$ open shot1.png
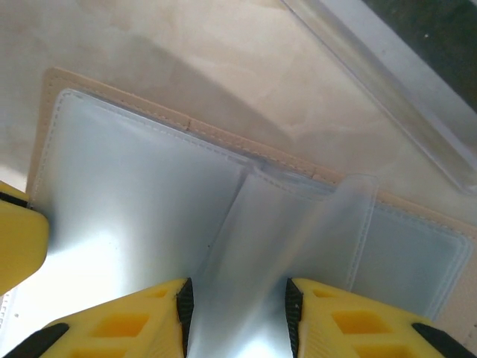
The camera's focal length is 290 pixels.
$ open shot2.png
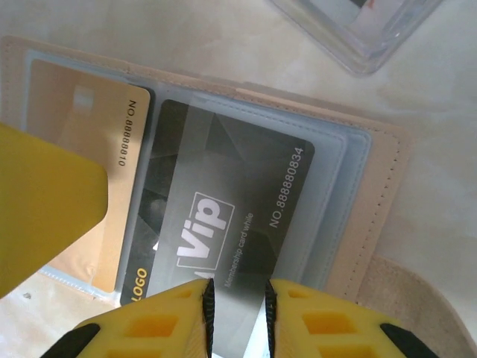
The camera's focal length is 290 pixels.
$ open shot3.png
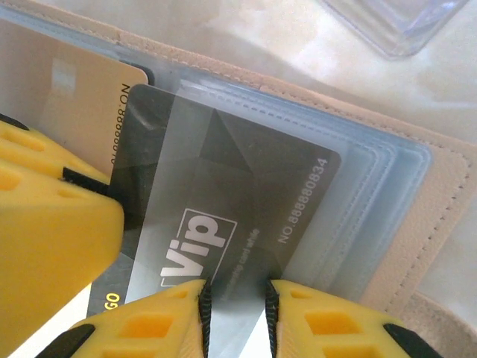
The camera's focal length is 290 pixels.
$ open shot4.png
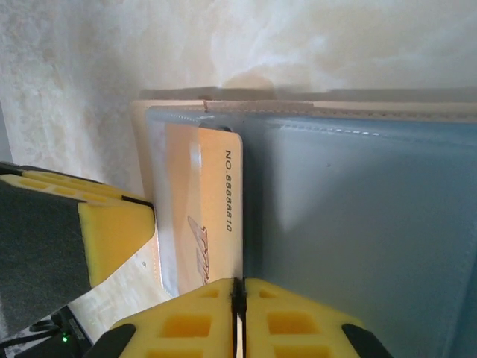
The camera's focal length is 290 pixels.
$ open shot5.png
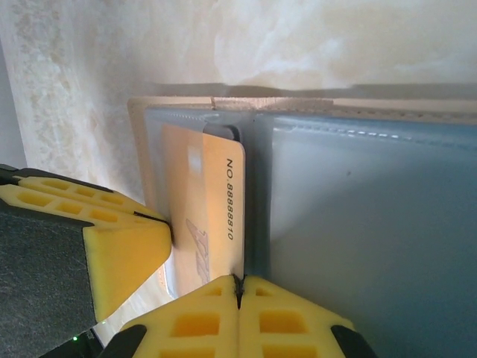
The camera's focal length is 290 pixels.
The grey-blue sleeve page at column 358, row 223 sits 6.7 centimeters from the camera.
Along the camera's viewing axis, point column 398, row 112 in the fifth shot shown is 6.2 centimeters out.
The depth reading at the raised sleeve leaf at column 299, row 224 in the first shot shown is 9.2 centimeters.
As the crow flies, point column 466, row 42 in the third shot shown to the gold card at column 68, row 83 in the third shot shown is 11.1 centimeters.
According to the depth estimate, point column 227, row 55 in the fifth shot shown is 9.5 centimeters from the camera.
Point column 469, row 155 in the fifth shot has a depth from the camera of 5.0 centimeters.
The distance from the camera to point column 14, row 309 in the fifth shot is 9.2 centimeters.
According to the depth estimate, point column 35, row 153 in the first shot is 12.3 centimeters from the camera.
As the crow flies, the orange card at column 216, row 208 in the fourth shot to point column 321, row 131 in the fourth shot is 4.4 centimeters.
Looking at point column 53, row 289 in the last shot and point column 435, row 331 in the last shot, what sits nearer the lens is point column 435, row 331 in the last shot.
